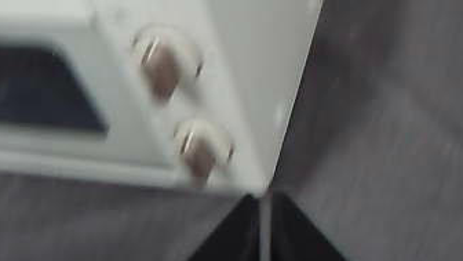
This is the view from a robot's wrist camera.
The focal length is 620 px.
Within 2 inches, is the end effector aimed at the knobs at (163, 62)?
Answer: No.
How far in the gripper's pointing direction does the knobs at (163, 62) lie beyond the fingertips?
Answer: 7.2 inches.
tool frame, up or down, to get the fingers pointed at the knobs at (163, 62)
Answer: Down.
